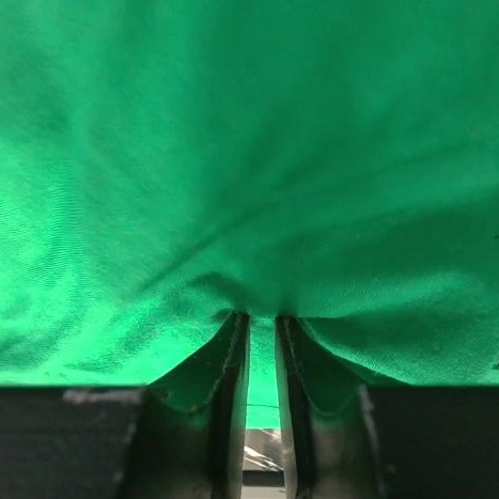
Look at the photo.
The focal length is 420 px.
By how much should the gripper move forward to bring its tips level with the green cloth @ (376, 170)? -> 0.005 m
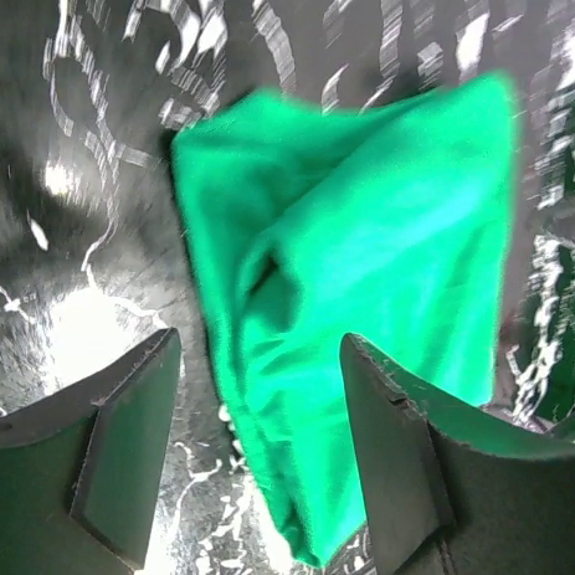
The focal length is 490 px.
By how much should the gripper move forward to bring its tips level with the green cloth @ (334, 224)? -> 0.070 m
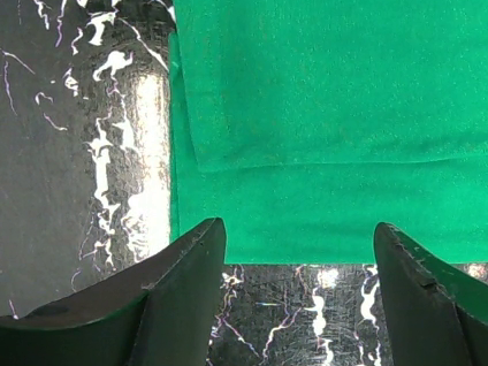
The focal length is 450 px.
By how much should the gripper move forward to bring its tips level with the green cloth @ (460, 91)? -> 0.126 m
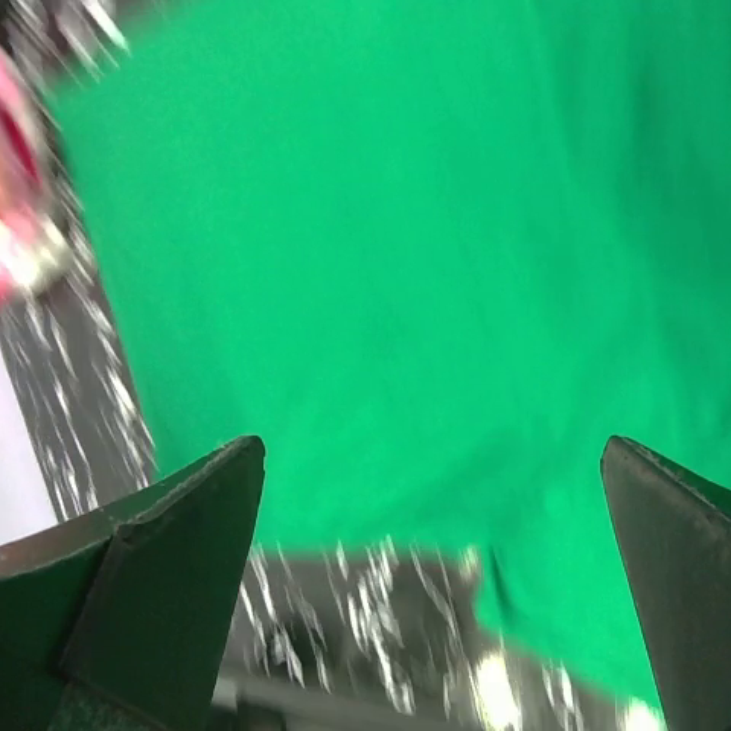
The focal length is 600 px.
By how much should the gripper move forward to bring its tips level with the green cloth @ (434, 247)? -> 0.215 m
